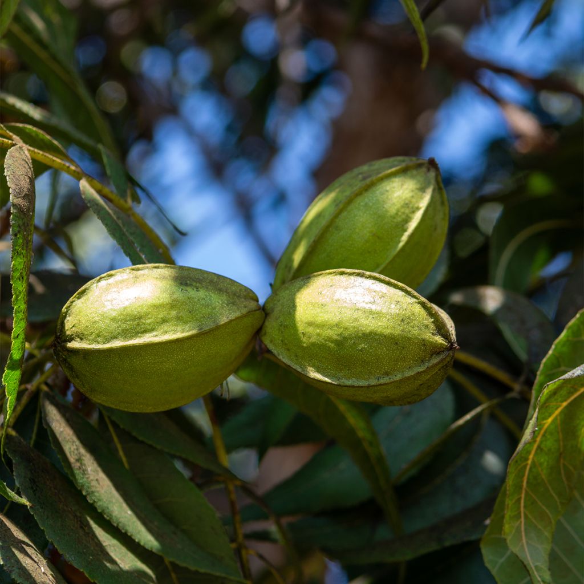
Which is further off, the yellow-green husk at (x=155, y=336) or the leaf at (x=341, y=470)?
The leaf.
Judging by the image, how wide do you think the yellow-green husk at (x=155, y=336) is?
I'd say 0.030 metres.
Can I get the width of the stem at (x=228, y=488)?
I'd put it at 0.002 metres.
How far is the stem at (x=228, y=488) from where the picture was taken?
It's roughly 0.279 metres from the lens.
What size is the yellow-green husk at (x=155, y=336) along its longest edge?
Looks like 0.044 metres.
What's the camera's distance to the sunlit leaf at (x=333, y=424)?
The camera is 0.287 metres from the sunlit leaf at (x=333, y=424).
